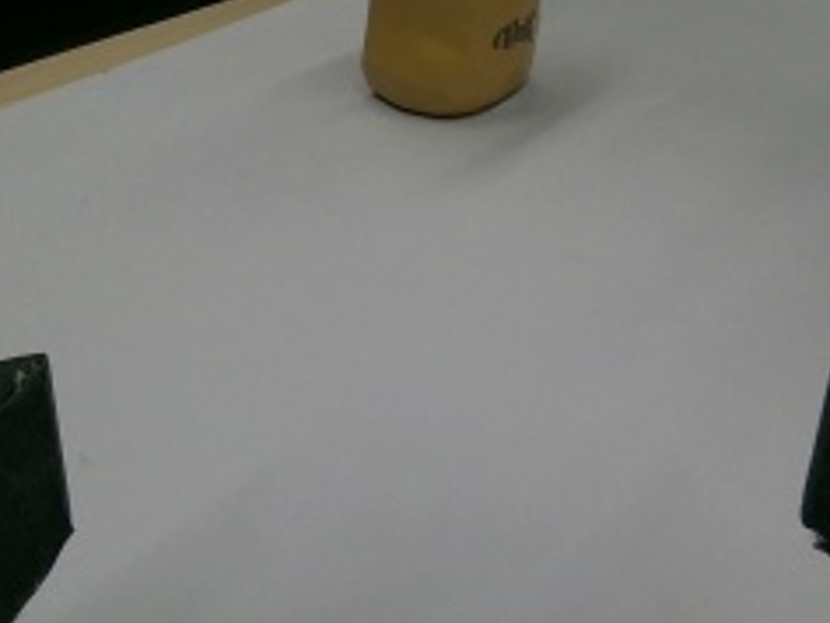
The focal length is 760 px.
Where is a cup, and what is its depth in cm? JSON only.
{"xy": [453, 29], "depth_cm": 31.8}
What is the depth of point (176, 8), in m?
1.146
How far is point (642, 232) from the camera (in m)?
0.273
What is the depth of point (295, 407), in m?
0.212
